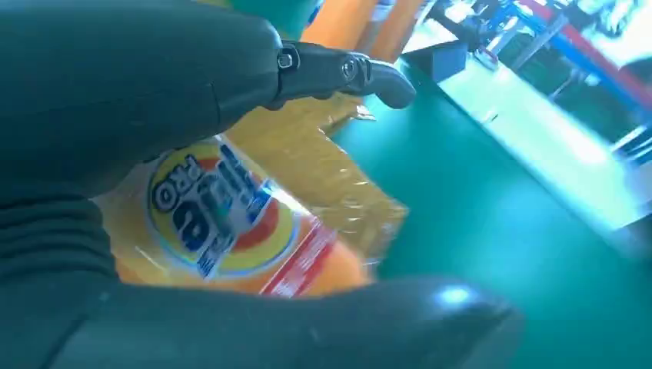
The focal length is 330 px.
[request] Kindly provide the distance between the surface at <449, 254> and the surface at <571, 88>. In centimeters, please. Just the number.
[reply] 214.7
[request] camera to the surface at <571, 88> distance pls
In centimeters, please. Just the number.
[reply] 188.8
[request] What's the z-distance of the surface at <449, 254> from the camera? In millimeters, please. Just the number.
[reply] 294
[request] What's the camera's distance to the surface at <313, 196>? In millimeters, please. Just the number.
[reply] 260
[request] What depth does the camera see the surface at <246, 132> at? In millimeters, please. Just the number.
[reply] 266
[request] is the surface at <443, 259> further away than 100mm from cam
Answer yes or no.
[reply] yes
